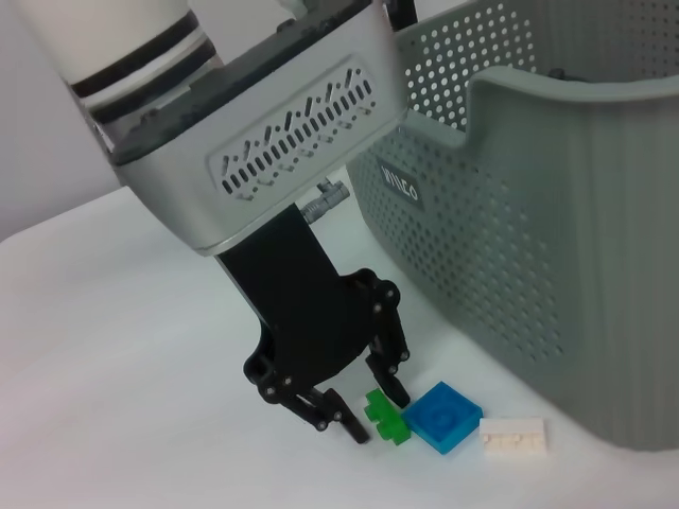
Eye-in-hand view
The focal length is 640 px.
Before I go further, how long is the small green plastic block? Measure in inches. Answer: around 1.4 inches
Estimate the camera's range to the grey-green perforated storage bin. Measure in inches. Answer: around 10.1 inches
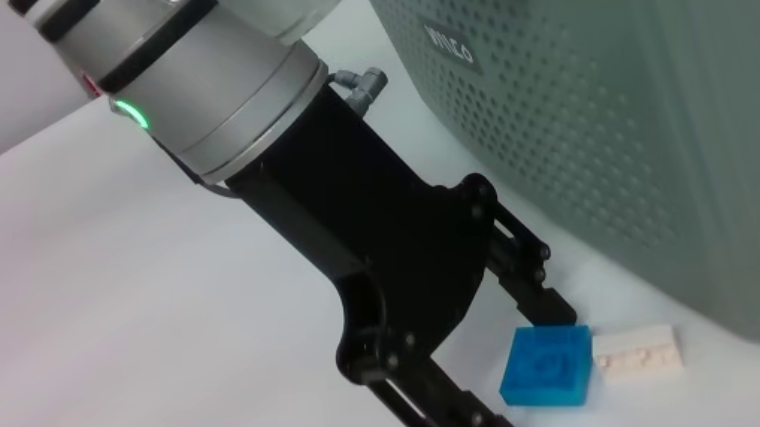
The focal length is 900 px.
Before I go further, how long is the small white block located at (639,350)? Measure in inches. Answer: around 1.3 inches
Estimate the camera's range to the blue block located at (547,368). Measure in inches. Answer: around 14.0 inches
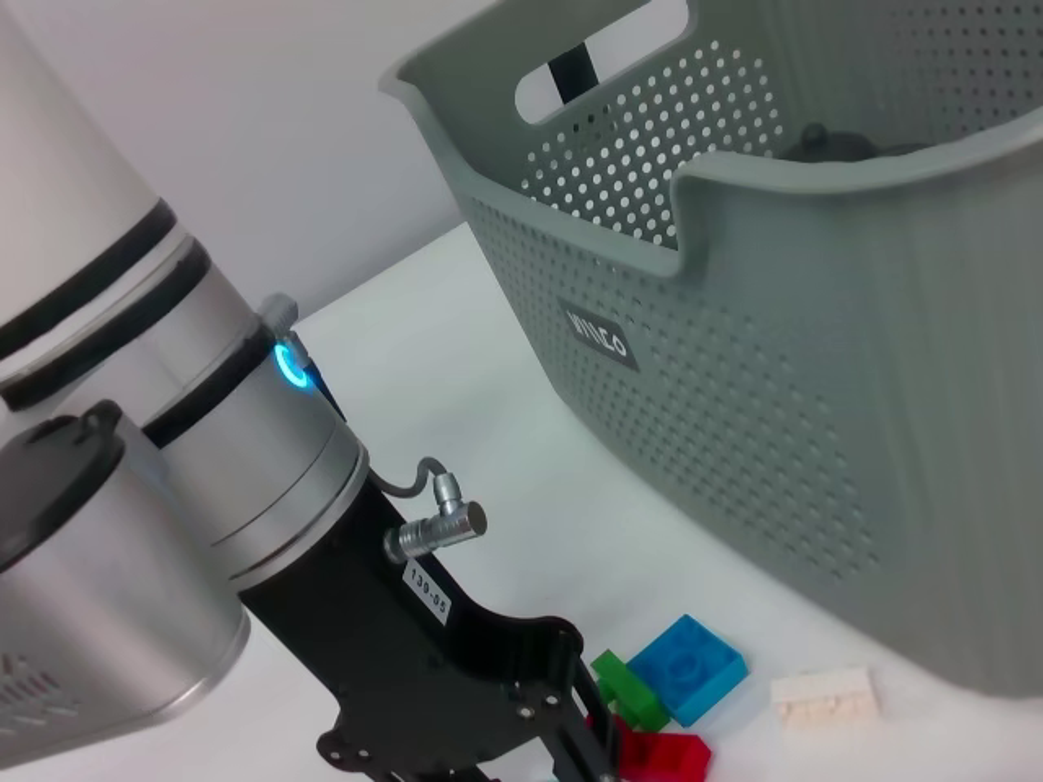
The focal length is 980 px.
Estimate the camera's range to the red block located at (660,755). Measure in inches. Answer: around 12.9 inches
